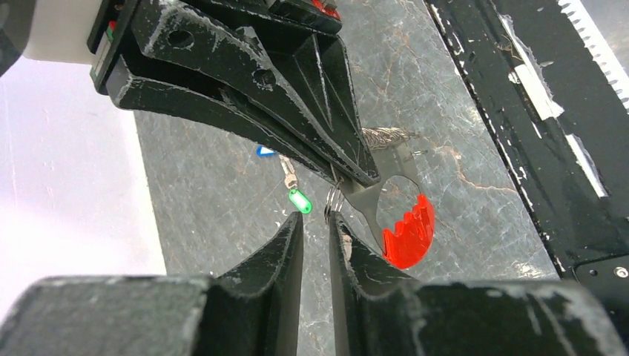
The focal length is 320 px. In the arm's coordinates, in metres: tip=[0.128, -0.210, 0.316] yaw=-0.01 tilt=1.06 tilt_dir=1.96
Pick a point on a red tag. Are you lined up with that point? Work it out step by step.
Red tag: pixel (413, 244)
Spot straight below the gripper: (454, 203)
Gap right in the picture ≈ 0.021 m, after correcting for the viewing angle (in raw pixels, the point is left of the landing spot)
Gap up in the picture ≈ -0.020 m
Picture right, in the arm's axes = (cos(yaw), sin(yaw)) = (cos(-0.01), sin(-0.01)) = (1.000, -0.010)
Picture up, in the arm's axes = (-sin(yaw), cos(yaw)) = (0.010, 1.000)
Move = gap right × picture right + gap up × picture up = 0.021 × (1.000, -0.010) + (-0.020) × (0.010, 1.000) = (0.021, -0.020) m
New position = tip + move = (0.128, -0.210) + (0.021, -0.020) = (0.149, -0.230) m
Length of the move = √(0.021² + (-0.020)²) = 0.029 m
Lined up (within 0.02 m)? 0.029 ≥ 0.02, so no
